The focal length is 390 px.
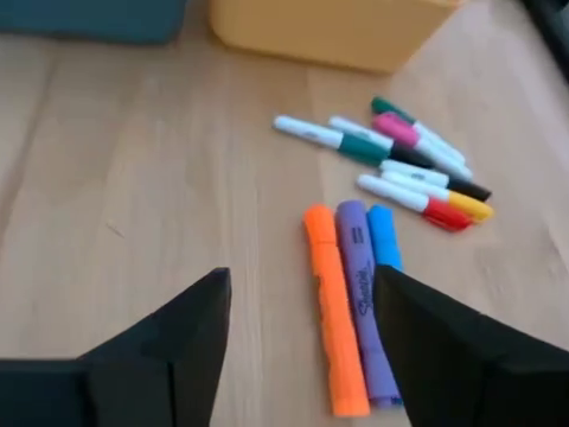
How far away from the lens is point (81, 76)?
0.263 m

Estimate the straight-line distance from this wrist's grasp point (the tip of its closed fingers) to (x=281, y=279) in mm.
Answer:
119

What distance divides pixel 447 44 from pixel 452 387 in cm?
42.4

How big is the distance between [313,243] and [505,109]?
27.0 centimetres

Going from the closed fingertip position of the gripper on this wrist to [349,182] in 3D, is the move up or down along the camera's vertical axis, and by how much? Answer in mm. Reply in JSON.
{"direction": "up", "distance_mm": 42}

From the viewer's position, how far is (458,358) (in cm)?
6.8

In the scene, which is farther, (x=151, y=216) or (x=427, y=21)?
(x=427, y=21)

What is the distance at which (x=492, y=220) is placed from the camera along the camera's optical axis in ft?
0.984

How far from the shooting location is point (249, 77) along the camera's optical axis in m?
0.307

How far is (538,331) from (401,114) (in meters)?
0.182

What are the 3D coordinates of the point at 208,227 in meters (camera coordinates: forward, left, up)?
(0.231, 0.047, -0.008)

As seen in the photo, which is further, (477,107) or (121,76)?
(477,107)

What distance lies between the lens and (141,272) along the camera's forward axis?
0.206 m

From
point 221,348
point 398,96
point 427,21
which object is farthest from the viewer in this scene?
point 398,96

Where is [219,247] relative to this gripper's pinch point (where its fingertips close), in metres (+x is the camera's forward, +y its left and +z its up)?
(0.117, 0.043, -0.001)

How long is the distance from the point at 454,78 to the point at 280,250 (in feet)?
0.888

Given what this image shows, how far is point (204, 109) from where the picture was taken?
27.7cm

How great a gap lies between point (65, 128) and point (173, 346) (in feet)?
0.749

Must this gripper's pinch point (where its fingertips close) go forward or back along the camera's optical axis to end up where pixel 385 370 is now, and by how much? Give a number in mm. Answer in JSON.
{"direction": "forward", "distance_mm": 90}

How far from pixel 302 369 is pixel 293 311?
31mm

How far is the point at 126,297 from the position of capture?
0.648 ft

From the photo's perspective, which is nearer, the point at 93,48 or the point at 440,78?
the point at 93,48

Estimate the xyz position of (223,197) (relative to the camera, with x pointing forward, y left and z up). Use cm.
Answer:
(24.4, 3.9, 1.0)

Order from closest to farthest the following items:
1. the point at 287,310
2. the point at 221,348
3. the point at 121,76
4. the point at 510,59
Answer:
the point at 221,348, the point at 287,310, the point at 121,76, the point at 510,59

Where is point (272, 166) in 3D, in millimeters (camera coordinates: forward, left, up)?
(268, 9, 32)

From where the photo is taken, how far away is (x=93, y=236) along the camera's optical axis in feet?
0.684

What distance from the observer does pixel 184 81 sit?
11.27 inches
